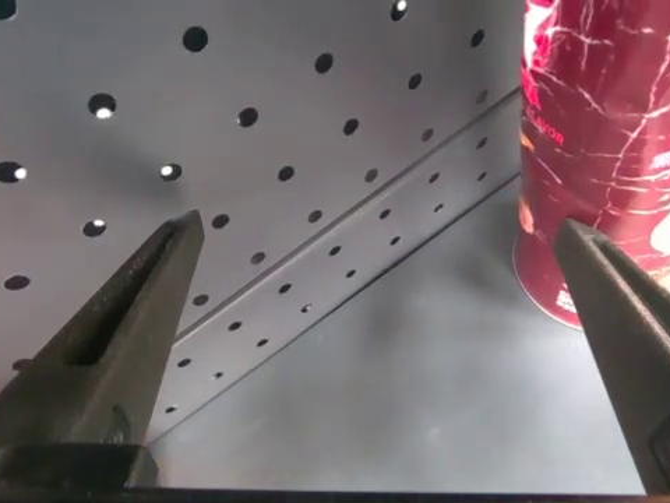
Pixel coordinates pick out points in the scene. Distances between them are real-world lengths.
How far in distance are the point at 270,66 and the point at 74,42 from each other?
44 millimetres

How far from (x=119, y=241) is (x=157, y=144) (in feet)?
0.110

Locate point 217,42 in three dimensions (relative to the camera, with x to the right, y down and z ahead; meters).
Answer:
(-0.027, -0.049, 0.107)

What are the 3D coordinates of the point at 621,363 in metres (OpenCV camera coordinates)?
(0.063, 0.025, 0.098)

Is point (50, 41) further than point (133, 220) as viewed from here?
No

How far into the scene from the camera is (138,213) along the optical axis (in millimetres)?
130

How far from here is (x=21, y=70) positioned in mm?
93

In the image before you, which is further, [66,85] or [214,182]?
[214,182]

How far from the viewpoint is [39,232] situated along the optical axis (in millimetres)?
118

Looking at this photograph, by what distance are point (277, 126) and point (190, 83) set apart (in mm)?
29

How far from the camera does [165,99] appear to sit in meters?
0.111

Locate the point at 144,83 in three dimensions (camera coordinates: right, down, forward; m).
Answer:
(-0.044, -0.039, 0.105)

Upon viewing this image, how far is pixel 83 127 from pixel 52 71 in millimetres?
13

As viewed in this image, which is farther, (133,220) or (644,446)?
(133,220)

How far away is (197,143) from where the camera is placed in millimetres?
123

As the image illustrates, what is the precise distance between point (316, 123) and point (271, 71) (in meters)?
0.025

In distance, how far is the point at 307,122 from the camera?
0.138 meters

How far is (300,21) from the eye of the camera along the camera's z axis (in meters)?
0.117

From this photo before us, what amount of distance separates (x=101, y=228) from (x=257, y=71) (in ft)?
0.199

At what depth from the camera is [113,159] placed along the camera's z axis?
0.377ft

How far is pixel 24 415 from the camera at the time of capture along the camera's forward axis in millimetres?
71
